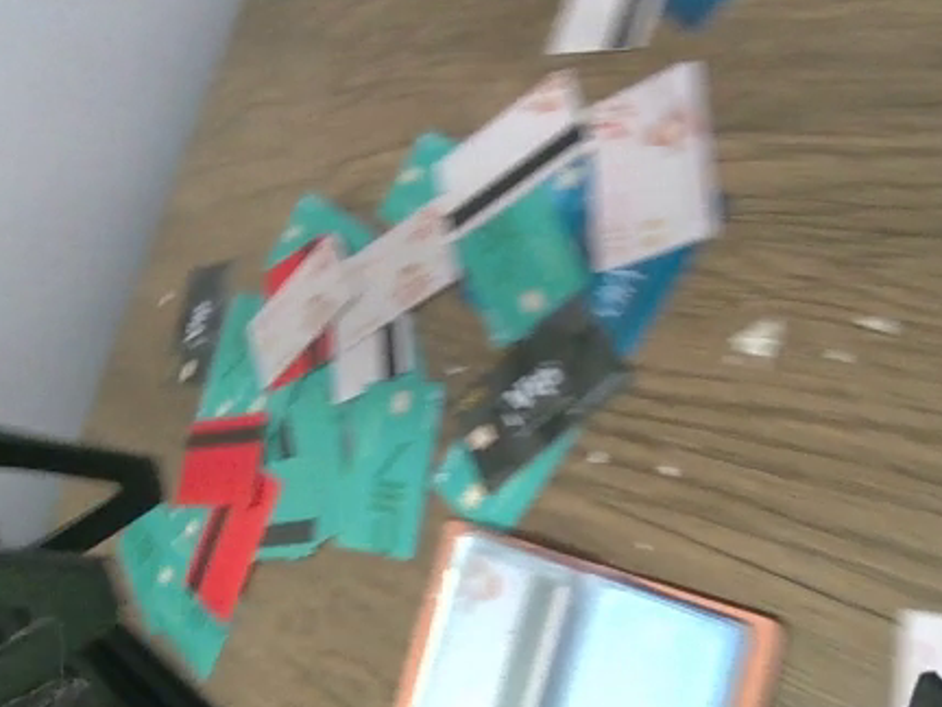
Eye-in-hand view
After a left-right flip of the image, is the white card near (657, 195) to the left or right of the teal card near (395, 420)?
left

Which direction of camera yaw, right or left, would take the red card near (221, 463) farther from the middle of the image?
right

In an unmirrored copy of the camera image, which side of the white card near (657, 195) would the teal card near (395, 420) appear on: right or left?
left

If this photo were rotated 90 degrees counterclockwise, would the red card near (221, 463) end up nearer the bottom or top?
bottom

